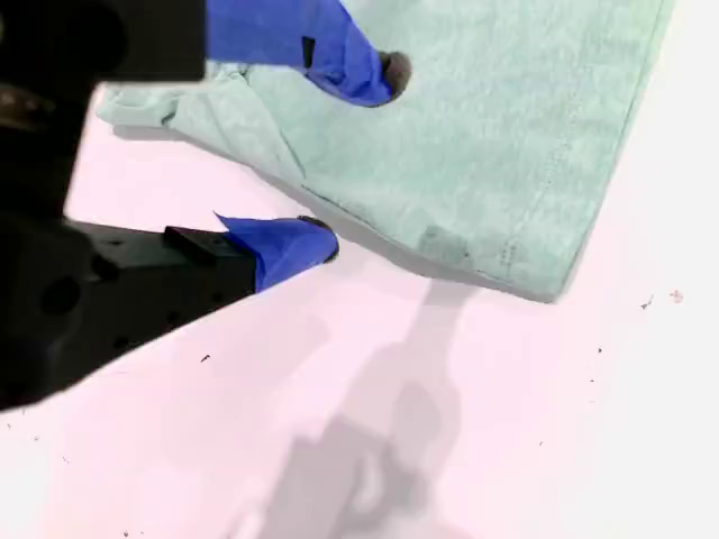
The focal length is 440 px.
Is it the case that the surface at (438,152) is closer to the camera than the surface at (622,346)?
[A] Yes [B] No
B
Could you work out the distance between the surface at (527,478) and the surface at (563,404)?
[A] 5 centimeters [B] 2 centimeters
B
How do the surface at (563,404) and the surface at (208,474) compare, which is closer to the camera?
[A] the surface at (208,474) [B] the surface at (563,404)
B
